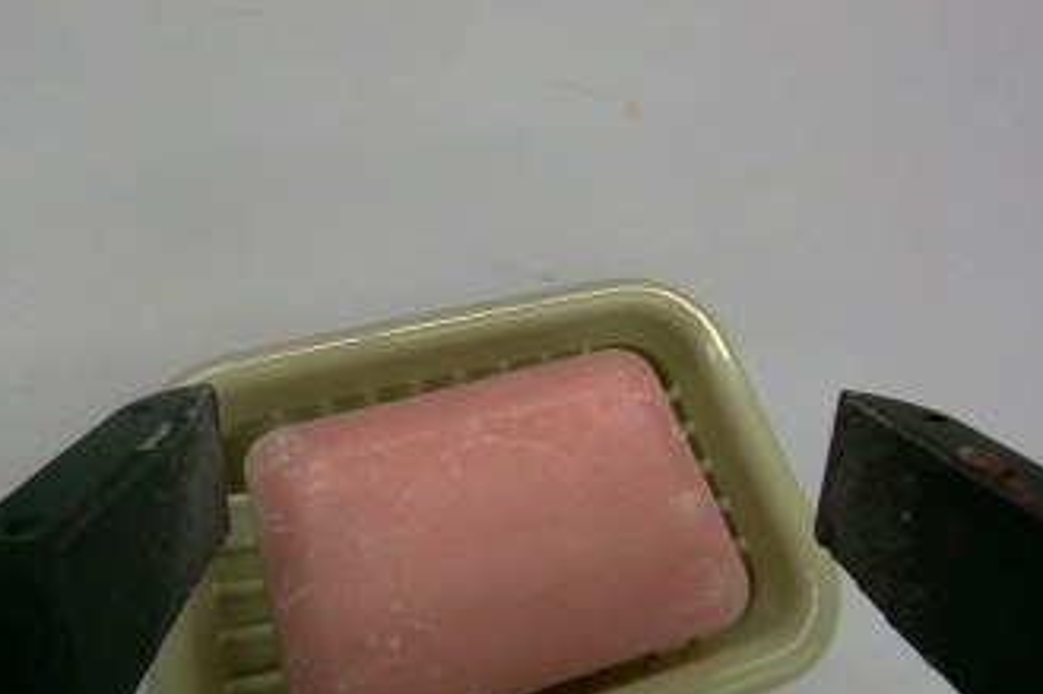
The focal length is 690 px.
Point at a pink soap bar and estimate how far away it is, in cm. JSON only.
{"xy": [502, 552], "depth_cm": 11.0}
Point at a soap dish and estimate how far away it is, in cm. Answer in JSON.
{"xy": [296, 381], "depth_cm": 13.8}
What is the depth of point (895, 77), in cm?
23.8
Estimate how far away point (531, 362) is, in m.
0.154
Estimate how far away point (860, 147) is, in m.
0.221
